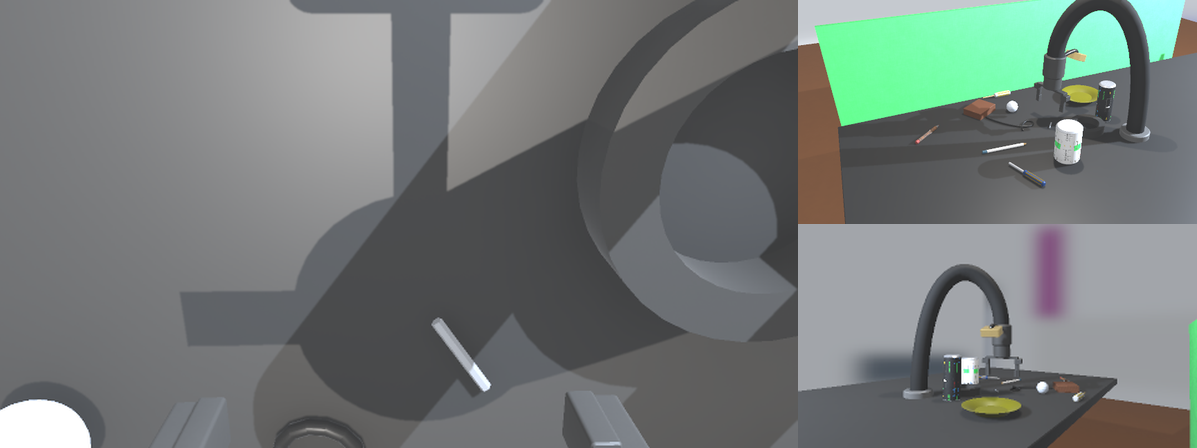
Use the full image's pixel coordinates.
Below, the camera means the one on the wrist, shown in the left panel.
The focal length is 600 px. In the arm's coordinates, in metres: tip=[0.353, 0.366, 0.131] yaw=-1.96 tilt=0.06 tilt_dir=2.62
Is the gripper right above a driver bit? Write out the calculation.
Driver bit: pixel (460, 354)
Going straight down, the gripper lands at: (396, 308)
Offset right in the picture ≈ 0.023 m
Offset up in the picture ≈ -0.017 m
Picture right, in the arm's axes = (cos(yaw), sin(yaw)) = (cos(-1.96), sin(-1.96)) = (-0.379, -0.925)
Picture up, in the arm's axes = (-sin(yaw), cos(yaw)) = (0.925, -0.379)
Move = offset right × picture right + offset up × picture up = 0.023 × (-0.379, -0.925) + (-0.017) × (0.925, -0.379) = (-0.024, -0.015) m
Target = tip + move = (0.353, 0.366) + (-0.024, -0.015) = (0.329, 0.351) m
Distance to move = √((-0.024)² + (-0.015)²) = 0.028 m
Lined up (within 0.02 m)? 0.028 ≥ 0.02, so no
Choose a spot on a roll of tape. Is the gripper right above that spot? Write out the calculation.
Roll of tape: pixel (637, 160)
Going straight down, the gripper lands at: (396, 308)
Offset right in the picture ≈ 0.071 m
Offset up in the picture ≈ 0.062 m
Picture right, in the arm's axes = (cos(yaw), sin(yaw)) = (cos(-1.96), sin(-1.96)) = (-0.379, -0.925)
Picture up, in the arm's axes = (-sin(yaw), cos(yaw)) = (0.925, -0.379)
Move = offset right × picture right + offset up × picture up = 0.071 × (-0.379, -0.925) + 0.062 × (0.925, -0.379) = (0.030, -0.089) m
Target = tip + move = (0.353, 0.366) + (0.030, -0.089) = (0.383, 0.277) m
Distance to move = √(0.030² + (-0.089)²) = 0.094 m
Lined up (within 0.02 m)? 0.094 ≥ 0.02, so no
